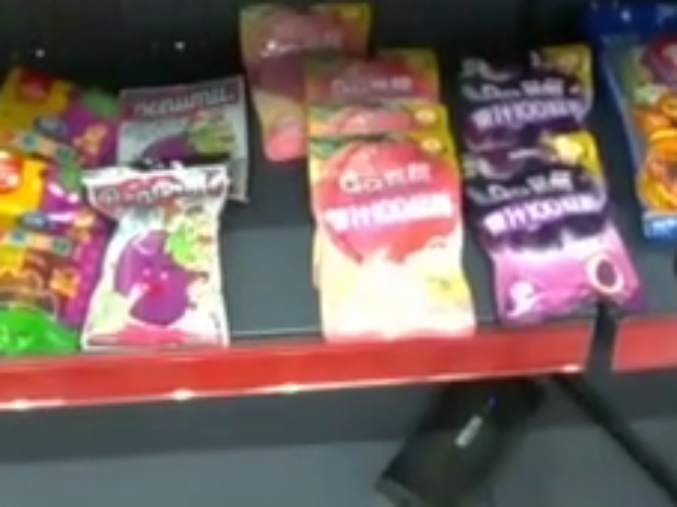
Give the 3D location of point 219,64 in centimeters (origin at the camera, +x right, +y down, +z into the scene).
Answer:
(-10.7, -16.5, 86.1)

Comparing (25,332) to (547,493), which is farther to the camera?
(547,493)

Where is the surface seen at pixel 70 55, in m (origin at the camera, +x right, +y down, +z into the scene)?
(-0.235, -0.171, 0.836)

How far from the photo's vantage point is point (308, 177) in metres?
0.792

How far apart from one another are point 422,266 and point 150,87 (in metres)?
0.283

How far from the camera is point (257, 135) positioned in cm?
81.2

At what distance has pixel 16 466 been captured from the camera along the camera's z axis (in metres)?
1.035

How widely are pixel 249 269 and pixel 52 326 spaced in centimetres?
15.3

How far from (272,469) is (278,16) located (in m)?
0.492

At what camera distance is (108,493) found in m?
1.030

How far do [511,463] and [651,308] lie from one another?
40.5 cm

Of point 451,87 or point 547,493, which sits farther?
point 547,493

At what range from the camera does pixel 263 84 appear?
82.9cm

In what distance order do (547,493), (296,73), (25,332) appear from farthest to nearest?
1. (547,493)
2. (296,73)
3. (25,332)

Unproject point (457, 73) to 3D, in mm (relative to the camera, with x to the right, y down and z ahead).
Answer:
(100, -153, 862)

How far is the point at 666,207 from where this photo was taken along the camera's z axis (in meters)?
0.766

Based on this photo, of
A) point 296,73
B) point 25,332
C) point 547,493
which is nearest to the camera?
point 25,332

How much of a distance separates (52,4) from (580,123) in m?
0.446

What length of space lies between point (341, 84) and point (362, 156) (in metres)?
0.092

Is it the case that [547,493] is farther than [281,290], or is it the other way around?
[547,493]

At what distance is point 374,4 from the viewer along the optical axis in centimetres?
84.6

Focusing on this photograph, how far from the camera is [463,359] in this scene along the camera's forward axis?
0.740 meters

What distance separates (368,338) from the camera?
0.713 meters
